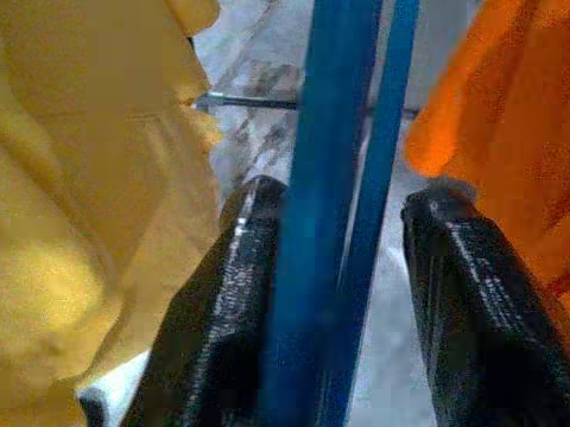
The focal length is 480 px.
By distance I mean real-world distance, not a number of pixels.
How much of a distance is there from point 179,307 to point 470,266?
0.040 m

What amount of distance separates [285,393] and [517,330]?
0.030 metres

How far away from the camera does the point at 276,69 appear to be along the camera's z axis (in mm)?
880

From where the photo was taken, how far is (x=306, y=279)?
0.059m

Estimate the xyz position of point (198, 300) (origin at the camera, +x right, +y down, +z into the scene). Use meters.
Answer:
(-0.011, 0.011, 0.065)

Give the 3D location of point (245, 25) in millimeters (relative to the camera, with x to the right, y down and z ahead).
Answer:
(-75, -359, 909)

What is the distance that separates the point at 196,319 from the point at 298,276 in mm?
15

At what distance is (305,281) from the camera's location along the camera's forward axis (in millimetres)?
59

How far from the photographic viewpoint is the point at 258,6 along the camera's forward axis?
3.014ft

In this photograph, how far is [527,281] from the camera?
0.210 ft

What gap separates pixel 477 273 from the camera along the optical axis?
0.215 feet

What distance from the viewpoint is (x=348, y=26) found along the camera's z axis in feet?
0.193

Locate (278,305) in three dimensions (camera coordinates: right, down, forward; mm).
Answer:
(-1, 11, 60)

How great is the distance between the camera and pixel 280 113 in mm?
854

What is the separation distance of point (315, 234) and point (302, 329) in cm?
1.2

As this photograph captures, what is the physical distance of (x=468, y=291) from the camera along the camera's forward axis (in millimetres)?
64

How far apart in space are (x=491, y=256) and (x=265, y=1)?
953mm
